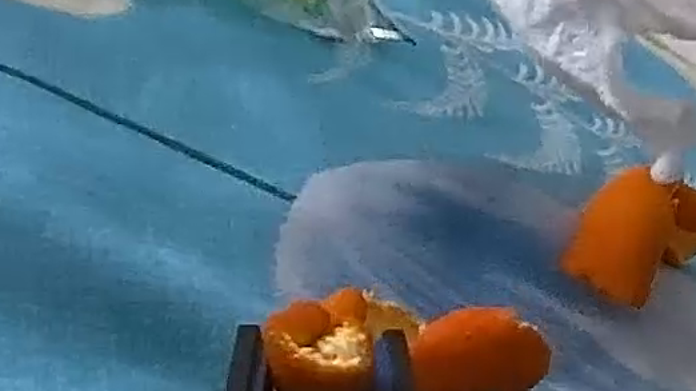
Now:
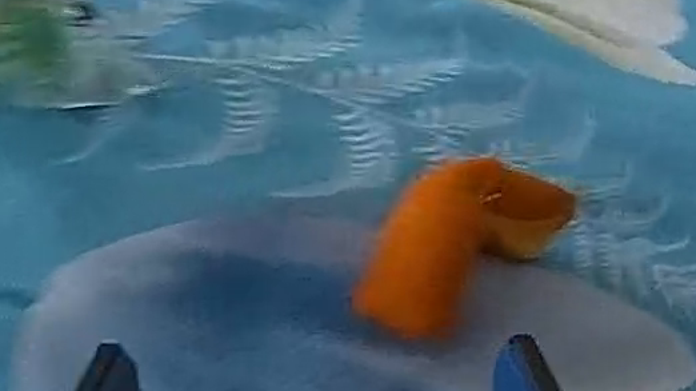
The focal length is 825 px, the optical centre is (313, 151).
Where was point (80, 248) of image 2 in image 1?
[331, 161]
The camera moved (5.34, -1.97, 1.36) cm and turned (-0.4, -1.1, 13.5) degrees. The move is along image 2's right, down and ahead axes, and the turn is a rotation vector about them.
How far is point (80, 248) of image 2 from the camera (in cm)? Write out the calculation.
In image 1: (331, 161)
Lens distortion: too large to triangulate
Depth ≈ 15.7 cm
